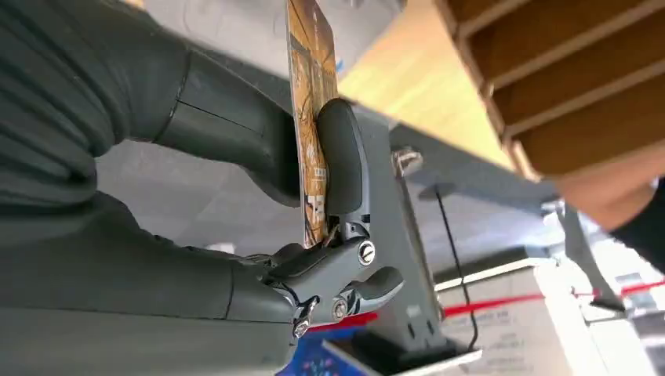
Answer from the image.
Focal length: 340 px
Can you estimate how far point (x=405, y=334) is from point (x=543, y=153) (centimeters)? About 107.5 centimeters.
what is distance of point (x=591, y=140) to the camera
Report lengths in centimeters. About 16.8 centimeters.
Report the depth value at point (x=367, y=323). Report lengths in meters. About 1.250 meters.
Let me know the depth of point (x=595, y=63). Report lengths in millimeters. About 148 millimeters.
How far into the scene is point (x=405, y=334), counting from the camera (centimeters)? About 112.2 centimeters.
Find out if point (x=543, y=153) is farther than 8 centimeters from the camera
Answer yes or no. Yes.
